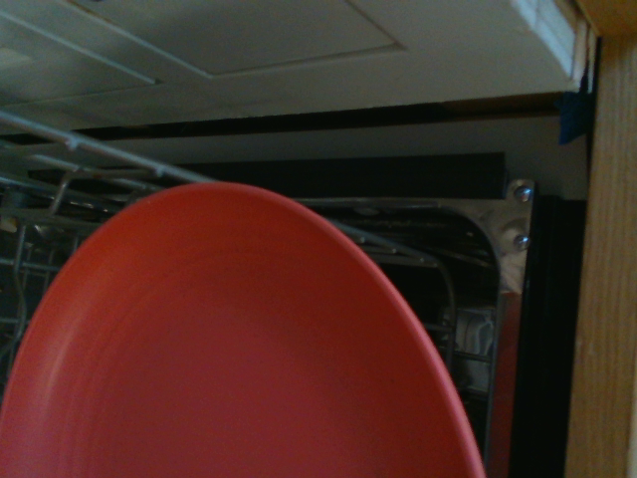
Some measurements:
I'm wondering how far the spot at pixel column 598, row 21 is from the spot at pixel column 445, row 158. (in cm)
11.2 centimetres

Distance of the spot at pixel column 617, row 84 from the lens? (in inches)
10.7 inches

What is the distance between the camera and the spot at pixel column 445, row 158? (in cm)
35.2 centimetres

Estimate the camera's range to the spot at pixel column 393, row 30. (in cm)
25.7 centimetres

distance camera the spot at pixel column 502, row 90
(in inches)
11.4 inches

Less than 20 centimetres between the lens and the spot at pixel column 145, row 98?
no

